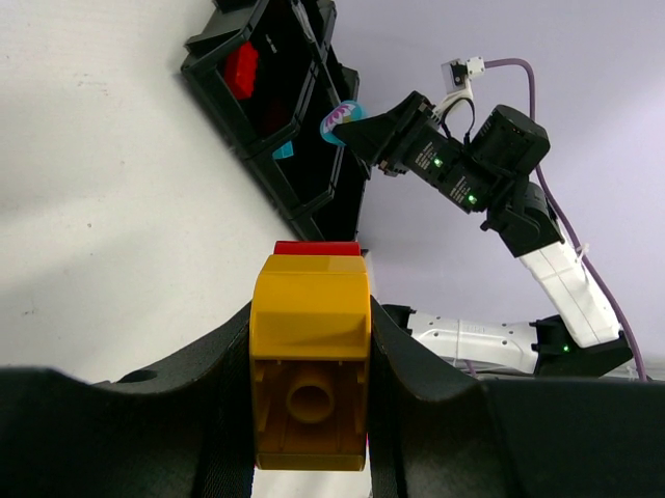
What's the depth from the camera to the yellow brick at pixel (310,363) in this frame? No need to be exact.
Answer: 11cm
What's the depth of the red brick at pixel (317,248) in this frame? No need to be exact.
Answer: 14cm
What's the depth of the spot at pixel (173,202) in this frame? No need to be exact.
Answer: 40cm
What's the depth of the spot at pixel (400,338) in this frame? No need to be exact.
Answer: 10cm
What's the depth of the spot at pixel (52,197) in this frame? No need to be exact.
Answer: 29cm
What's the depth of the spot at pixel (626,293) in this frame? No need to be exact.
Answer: 80cm
